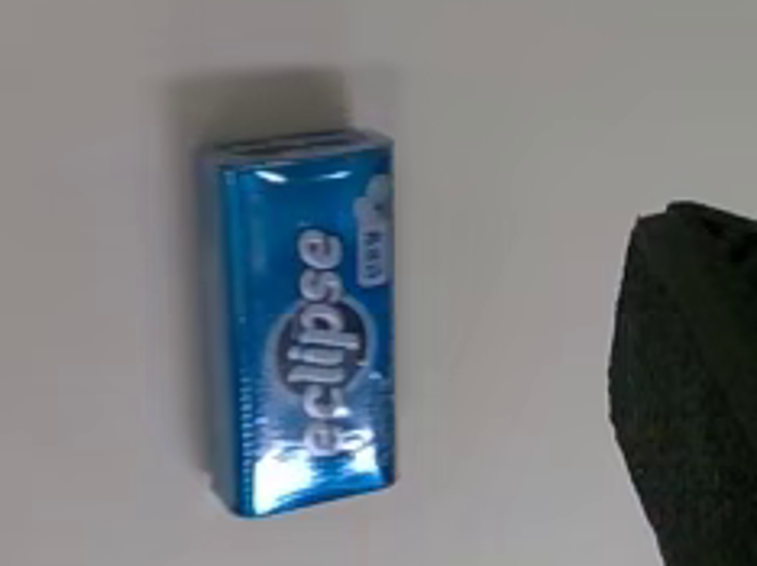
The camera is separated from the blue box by 250 millimetres.
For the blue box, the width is 38 millimetres.
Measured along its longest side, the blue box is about 77 millimetres.
